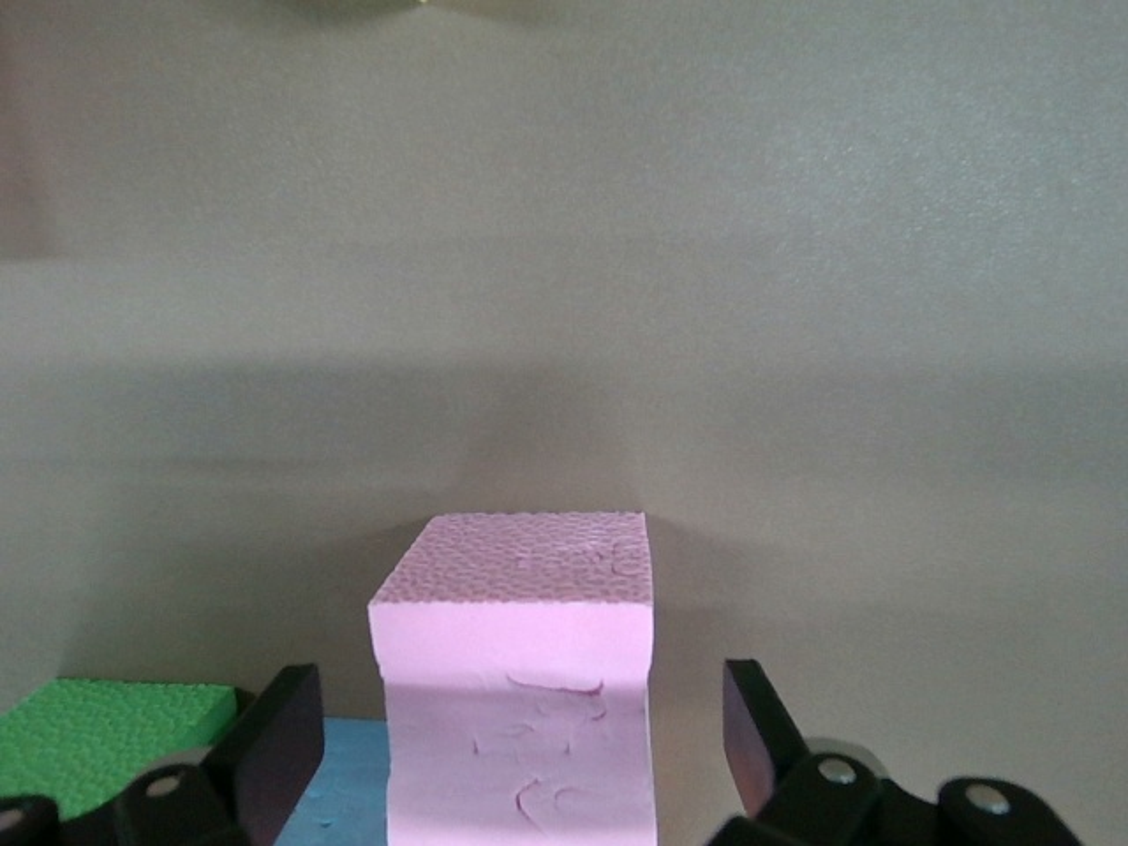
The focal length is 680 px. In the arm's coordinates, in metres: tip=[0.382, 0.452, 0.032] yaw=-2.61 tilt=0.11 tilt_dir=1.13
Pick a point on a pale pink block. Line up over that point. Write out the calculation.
Pale pink block: pixel (520, 690)
Spot straight below the gripper: (523, 674)
Gap right in the image ≈ 0.004 m
Gap up in the image ≈ 0.015 m (measured in the arm's xy plane; from this camera angle, the point appears below the landing spot)
Image right, in the arm's axes = (cos(yaw), sin(yaw)) = (cos(-2.61), sin(-2.61)) = (-0.862, -0.507)
Image up, in the arm's axes = (-sin(yaw), cos(yaw)) = (0.507, -0.862)
Move = gap right × image right + gap up × image up = 0.004 × (-0.862, -0.507) + 0.015 × (0.507, -0.862) = (0.004, -0.015) m
New position = tip + move = (0.382, 0.452) + (0.004, -0.015) = (0.386, 0.437) m
Length of the move = √(0.004² + (-0.015)²) = 0.016 m
Lined up before the move (within 0.02 m)? 0.016 < 0.02, so yes
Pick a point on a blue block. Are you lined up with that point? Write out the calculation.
Blue block: pixel (337, 785)
Spot straight below the gripper: (523, 674)
Gap right in the image ≈ -0.052 m
Gap up in the image ≈ -0.039 m
Image right, in the arm's axes = (cos(yaw), sin(yaw)) = (cos(-2.61), sin(-2.61)) = (-0.862, -0.507)
Image up, in the arm's axes = (-sin(yaw), cos(yaw)) = (0.507, -0.862)
Move = gap right × image right + gap up × image up = -0.052 × (-0.862, -0.507) + (-0.039) × (0.507, -0.862) = (0.025, 0.060) m
New position = tip + move = (0.382, 0.452) + (0.025, 0.060) = (0.407, 0.512) m
Length of the move = √(0.025² + 0.060²) = 0.065 m
Lined up (within 0.02 m)? 0.065 ≥ 0.02, so no
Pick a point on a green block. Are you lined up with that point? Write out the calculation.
Green block: pixel (106, 732)
Spot straight below the gripper: (523, 674)
Gap right in the image ≈ -0.119 m
Gap up in the image ≈ -0.029 m
Image right, in the arm's axes = (cos(yaw), sin(yaw)) = (cos(-2.61), sin(-2.61)) = (-0.862, -0.507)
Image up, in the arm's axes = (-sin(yaw), cos(yaw)) = (0.507, -0.862)
Move = gap right × image right + gap up × image up = -0.119 × (-0.862, -0.507) + (-0.029) × (0.507, -0.862) = (0.088, 0.085) m
New position = tip + move = (0.382, 0.452) + (0.088, 0.085) = (0.470, 0.537) m
Length of the move = √(0.088² + 0.085²) = 0.122 m
Lined up (within 0.02 m)? 0.122 ≥ 0.02, so no
